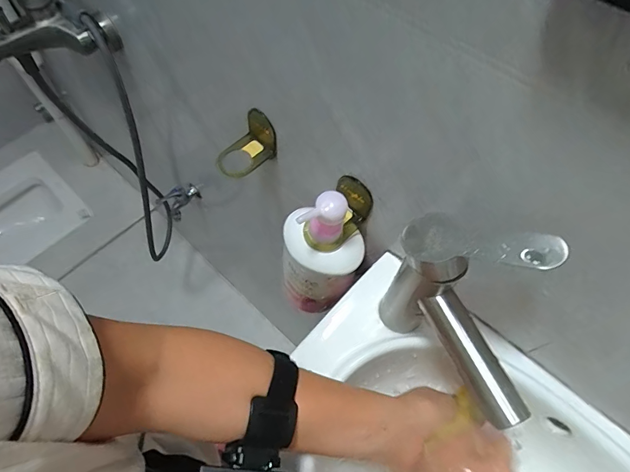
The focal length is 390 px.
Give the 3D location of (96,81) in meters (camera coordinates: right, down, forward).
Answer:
(-0.420, -0.296, 0.721)

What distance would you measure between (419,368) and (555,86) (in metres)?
0.31

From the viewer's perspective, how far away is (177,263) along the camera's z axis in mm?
1448

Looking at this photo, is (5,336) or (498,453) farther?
(498,453)

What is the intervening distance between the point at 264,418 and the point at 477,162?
24.1 centimetres

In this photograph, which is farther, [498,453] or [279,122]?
[279,122]

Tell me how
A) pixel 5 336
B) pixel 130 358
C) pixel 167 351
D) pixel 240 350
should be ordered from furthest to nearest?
1. pixel 240 350
2. pixel 167 351
3. pixel 130 358
4. pixel 5 336

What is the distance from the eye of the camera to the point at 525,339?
39.5 cm

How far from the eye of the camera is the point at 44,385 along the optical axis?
0.18 meters

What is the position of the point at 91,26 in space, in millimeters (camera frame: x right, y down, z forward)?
(-344, -321, 577)

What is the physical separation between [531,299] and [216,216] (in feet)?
3.23

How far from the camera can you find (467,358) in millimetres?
304

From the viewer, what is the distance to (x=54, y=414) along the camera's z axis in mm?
183

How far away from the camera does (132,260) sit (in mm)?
1451

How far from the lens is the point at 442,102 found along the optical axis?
0.915ft

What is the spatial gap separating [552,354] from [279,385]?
10.42 inches

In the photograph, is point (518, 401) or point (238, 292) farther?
point (238, 292)

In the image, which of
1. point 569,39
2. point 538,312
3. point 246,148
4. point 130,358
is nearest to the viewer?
point 569,39

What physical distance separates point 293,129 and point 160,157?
73.9cm

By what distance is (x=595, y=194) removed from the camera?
9.38 inches

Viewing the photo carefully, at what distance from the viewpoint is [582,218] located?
252 mm

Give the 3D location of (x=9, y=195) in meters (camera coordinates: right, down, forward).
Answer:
(-1.351, -0.178, 1.636)

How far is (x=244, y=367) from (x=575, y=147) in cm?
25.3
